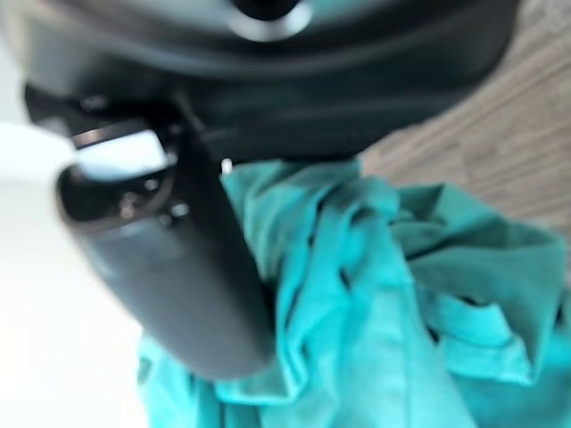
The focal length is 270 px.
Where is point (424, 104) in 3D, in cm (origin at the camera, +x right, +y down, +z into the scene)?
(3.4, -2.8, 6.4)

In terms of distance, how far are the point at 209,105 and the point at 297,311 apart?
0.206ft

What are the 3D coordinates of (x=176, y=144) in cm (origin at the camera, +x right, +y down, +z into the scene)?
(-2.5, -1.8, 6.2)

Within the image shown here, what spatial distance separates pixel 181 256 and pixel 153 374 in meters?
0.07

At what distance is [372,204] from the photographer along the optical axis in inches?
3.70

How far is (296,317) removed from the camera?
83 millimetres

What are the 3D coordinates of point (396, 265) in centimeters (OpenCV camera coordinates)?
(3.7, 1.4, 8.7)

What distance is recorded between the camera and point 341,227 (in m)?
0.09

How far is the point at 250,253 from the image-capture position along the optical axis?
8.0 cm

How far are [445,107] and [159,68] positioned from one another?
0.07 meters

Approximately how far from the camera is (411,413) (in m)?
0.08

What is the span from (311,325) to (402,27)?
0.08 m

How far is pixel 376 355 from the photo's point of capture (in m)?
0.08

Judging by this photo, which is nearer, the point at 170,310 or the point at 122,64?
the point at 122,64

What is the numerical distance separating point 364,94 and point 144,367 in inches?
5.34

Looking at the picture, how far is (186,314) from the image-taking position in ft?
0.24

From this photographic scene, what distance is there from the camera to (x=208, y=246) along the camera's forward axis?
67 millimetres

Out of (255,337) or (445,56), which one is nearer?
(445,56)

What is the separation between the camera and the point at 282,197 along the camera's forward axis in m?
0.10

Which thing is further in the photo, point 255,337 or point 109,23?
point 255,337

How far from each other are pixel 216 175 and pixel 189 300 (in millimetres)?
34
